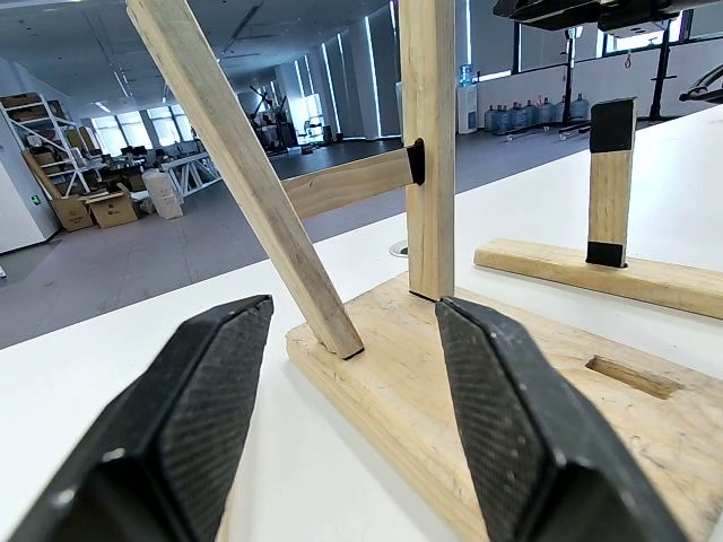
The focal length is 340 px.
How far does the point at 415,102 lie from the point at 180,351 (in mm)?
231

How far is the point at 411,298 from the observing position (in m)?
0.28

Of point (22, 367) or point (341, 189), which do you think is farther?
point (22, 367)

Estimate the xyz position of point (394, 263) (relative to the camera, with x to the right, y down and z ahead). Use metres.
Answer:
(0.040, -0.031, 0.408)

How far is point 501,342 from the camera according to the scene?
6.7cm

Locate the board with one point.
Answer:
(548, 352)

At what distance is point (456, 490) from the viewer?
14.2 cm

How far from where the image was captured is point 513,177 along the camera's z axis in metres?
0.65

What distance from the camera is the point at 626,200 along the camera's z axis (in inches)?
10.31

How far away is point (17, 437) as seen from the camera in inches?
9.88

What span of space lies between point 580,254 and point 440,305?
0.29 metres

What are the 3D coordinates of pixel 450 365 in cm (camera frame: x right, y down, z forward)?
(2.3, 2.0, 9.0)

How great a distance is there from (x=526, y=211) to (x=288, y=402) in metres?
0.42

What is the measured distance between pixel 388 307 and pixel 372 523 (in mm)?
151

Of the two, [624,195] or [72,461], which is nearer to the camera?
[72,461]

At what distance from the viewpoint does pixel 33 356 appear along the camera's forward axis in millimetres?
352

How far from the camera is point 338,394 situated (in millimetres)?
213

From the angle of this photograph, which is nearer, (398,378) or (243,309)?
(243,309)
